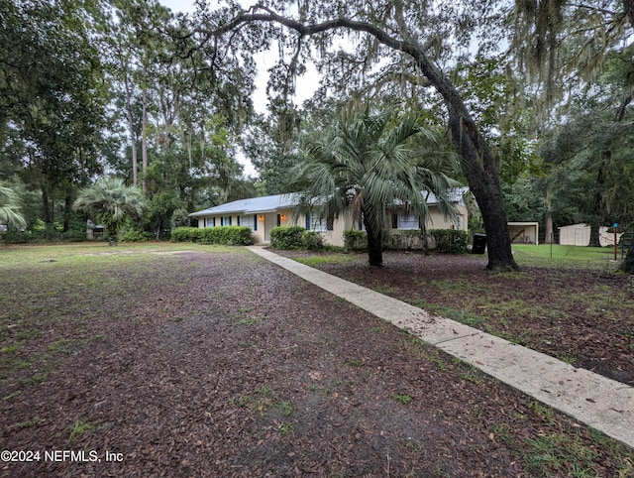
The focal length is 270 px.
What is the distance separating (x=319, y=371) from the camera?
8.92 ft

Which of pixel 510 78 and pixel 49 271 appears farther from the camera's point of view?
pixel 49 271

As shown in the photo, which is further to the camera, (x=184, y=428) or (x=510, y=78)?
(x=510, y=78)

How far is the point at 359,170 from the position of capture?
6.83 metres

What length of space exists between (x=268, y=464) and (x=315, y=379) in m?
0.96

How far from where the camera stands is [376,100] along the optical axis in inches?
321

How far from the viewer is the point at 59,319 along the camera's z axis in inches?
163

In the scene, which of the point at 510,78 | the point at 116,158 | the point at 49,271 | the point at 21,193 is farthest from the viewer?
the point at 116,158

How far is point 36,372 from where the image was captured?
2699 mm

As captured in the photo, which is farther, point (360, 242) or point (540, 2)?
point (360, 242)

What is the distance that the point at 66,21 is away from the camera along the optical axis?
4797mm

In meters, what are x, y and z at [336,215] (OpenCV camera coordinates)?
(0.53, -0.64, 7.36)

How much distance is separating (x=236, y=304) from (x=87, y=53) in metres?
5.59

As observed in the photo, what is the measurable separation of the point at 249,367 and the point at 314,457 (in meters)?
1.29

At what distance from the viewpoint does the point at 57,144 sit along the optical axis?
16.3 ft

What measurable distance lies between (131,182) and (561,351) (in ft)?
107

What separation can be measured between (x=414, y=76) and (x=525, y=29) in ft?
7.95

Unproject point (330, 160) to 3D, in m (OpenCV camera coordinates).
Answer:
(0.35, -2.08, 7.05)

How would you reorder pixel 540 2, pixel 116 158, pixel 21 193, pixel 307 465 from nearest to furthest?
pixel 307 465
pixel 540 2
pixel 21 193
pixel 116 158

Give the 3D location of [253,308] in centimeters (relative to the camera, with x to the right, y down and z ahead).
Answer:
(-113, 124, 472)

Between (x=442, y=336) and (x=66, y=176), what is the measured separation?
729 centimetres

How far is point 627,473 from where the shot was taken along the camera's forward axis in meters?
1.58

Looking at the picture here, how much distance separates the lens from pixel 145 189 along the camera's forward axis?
23391 mm
